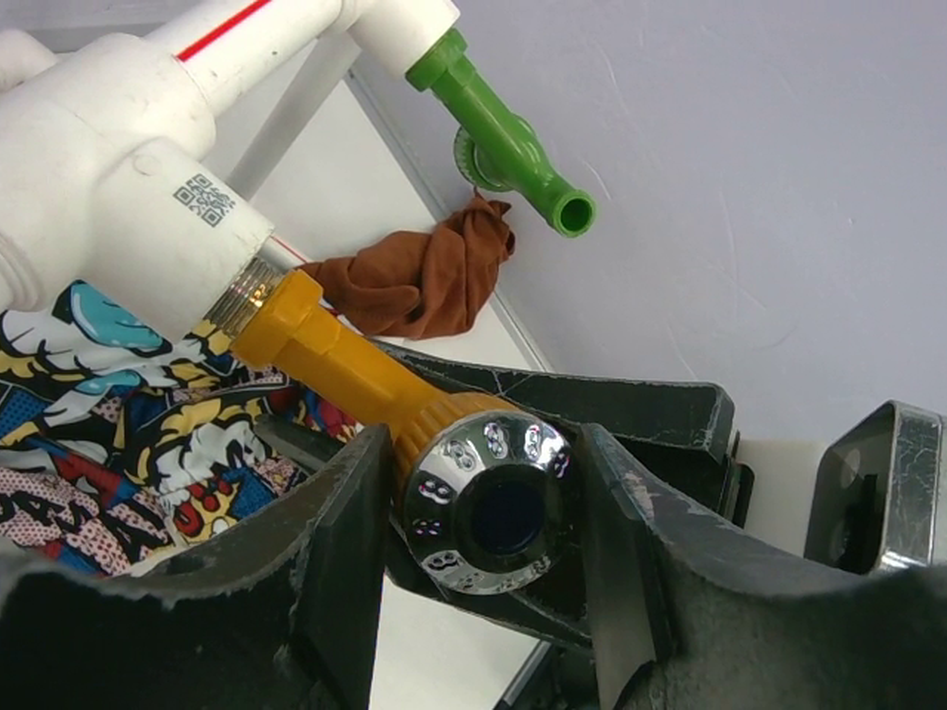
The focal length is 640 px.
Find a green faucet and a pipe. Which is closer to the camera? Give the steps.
Green faucet: at (499, 154), depth ~ 26.6 cm
Pipe: at (333, 55), depth ~ 38.8 cm
Compare the depths: 26.6 < 38.8
Closer: green faucet
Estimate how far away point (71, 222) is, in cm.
12.2
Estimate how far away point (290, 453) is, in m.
0.181
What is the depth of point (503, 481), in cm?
13.1
